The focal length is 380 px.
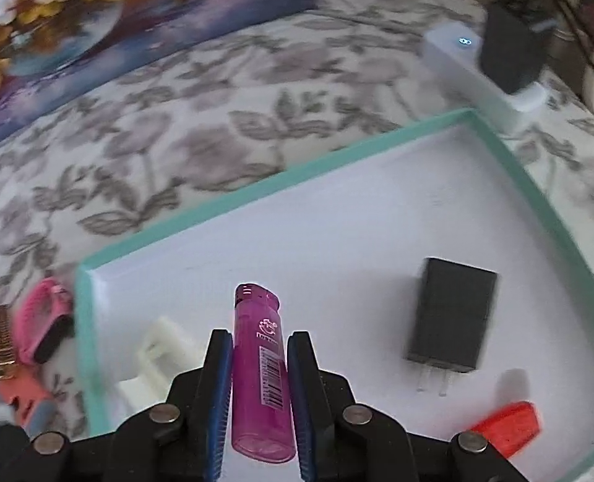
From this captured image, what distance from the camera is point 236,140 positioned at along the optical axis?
294 millimetres

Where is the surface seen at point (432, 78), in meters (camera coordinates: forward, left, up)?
(0.295, -0.121, 0.140)

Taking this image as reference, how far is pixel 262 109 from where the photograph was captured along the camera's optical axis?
30.5 cm

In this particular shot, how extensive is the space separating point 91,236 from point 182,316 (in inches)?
4.46

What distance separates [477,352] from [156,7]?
41.8 cm

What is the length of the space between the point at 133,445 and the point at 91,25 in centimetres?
42.2

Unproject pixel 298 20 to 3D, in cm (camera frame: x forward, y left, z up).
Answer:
(36.9, -0.7, 24.2)

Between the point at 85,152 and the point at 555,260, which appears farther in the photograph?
the point at 85,152

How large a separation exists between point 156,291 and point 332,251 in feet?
0.387

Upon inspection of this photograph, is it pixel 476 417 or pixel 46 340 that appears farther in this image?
pixel 46 340

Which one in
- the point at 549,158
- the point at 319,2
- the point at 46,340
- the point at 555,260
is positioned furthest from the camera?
the point at 319,2

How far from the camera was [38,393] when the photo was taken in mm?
198

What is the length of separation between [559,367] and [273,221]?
206 mm

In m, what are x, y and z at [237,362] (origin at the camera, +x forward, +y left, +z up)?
(0.116, 0.018, -0.039)

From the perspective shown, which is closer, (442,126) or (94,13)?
(442,126)

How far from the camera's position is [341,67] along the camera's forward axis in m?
0.318

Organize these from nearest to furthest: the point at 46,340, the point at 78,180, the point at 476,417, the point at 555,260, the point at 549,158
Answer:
the point at 476,417 → the point at 555,260 → the point at 46,340 → the point at 549,158 → the point at 78,180

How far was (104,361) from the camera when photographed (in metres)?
0.211

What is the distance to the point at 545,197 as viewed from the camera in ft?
0.645

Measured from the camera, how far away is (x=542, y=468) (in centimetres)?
15.2

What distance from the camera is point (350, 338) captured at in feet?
0.682

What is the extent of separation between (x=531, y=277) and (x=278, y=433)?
0.620ft

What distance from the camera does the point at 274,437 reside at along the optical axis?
0.095 meters
